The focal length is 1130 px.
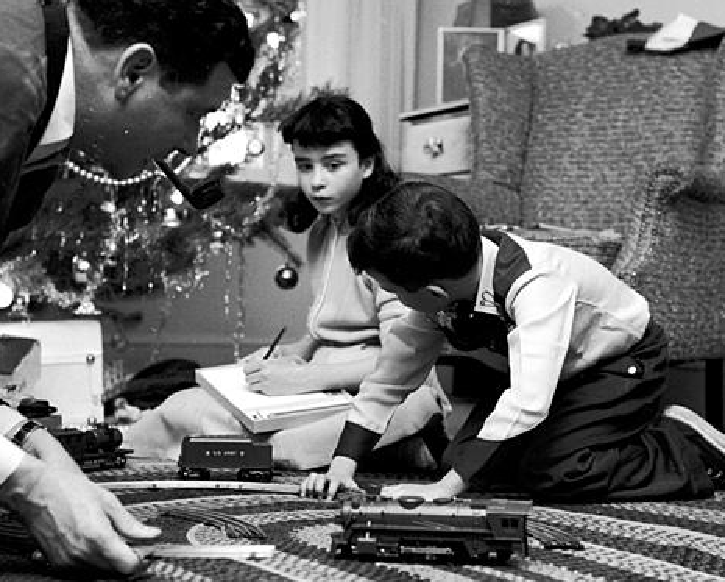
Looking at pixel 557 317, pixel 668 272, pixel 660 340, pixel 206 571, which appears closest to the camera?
pixel 206 571

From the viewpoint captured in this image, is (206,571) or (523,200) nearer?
(206,571)

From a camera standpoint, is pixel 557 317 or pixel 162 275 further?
pixel 162 275

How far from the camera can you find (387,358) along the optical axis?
1.47 m

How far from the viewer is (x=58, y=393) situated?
6.74 feet

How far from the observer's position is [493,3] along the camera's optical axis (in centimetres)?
309

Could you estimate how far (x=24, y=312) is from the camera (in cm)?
237

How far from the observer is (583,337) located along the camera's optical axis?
1.48m

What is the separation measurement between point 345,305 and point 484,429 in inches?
24.1

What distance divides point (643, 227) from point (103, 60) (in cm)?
139

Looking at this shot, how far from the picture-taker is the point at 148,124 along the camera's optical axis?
0.97 metres

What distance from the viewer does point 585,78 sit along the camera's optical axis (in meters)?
2.60

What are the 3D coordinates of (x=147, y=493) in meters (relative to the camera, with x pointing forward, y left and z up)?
(1.39, 0.27, -0.25)

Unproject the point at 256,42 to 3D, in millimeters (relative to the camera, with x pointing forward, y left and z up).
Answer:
(2517, 237, 553)

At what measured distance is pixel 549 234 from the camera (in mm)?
2136

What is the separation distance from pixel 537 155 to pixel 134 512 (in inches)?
66.4

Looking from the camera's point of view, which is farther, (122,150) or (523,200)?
(523,200)

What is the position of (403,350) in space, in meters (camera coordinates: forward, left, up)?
(1.46, -0.05, -0.08)

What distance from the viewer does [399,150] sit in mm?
3560

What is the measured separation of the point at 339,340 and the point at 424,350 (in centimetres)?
40

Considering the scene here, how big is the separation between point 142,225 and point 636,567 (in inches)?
62.7

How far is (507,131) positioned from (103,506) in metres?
1.94

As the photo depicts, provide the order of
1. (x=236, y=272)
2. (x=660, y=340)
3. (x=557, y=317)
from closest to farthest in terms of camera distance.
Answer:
(x=557, y=317) → (x=660, y=340) → (x=236, y=272)
